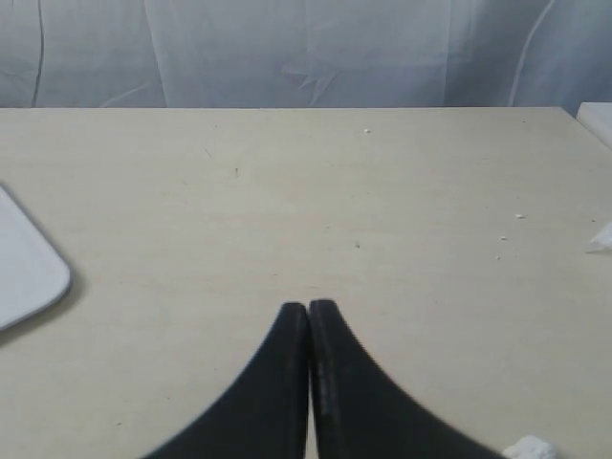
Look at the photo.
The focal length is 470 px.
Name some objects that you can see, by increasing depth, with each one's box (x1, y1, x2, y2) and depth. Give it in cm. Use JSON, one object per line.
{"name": "white plastic tray", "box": [0, 186, 71, 330], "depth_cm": 37.9}
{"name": "crumpled white paper", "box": [587, 222, 612, 252], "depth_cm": 40.9}
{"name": "white plastic tray", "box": [577, 102, 612, 148], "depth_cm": 58.6}

